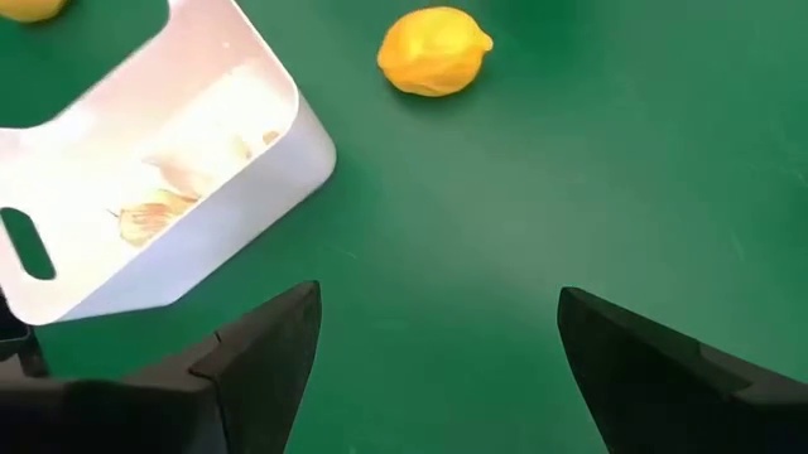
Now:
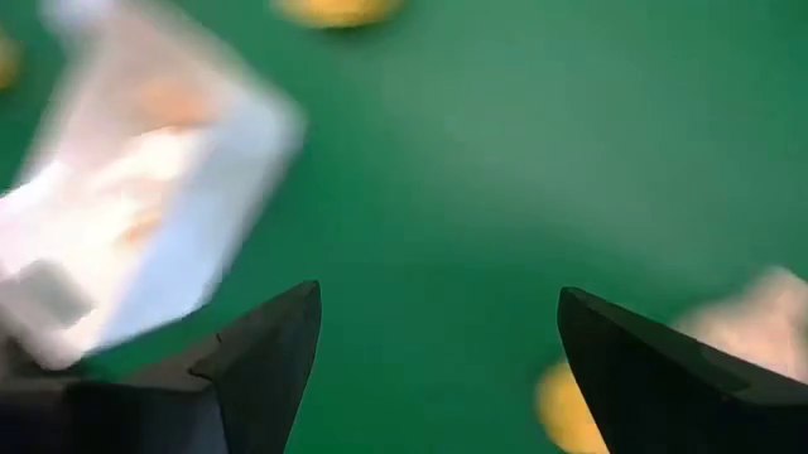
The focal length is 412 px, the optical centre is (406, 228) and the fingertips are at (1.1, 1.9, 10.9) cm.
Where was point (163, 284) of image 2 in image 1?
[158, 274]
